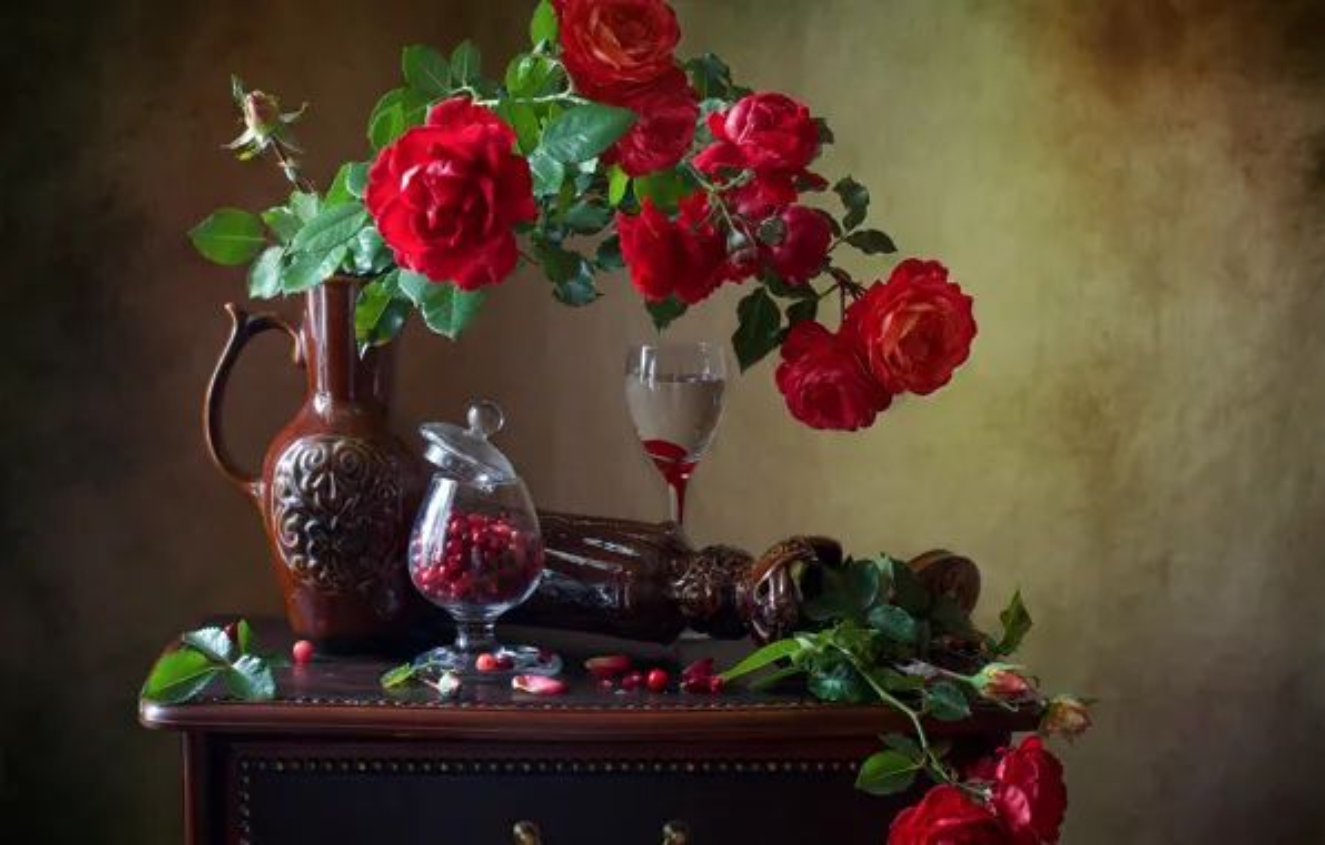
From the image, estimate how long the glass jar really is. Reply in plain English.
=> About 16 centimetres.
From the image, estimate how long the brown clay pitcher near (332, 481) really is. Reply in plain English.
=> About 22 centimetres.
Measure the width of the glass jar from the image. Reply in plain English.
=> roughly 8 centimetres
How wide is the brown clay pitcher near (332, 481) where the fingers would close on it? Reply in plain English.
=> About 12 centimetres, judging by the image.
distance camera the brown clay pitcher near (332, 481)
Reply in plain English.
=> Estimated at 126 centimetres.
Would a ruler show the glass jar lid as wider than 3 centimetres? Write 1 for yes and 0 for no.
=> 1
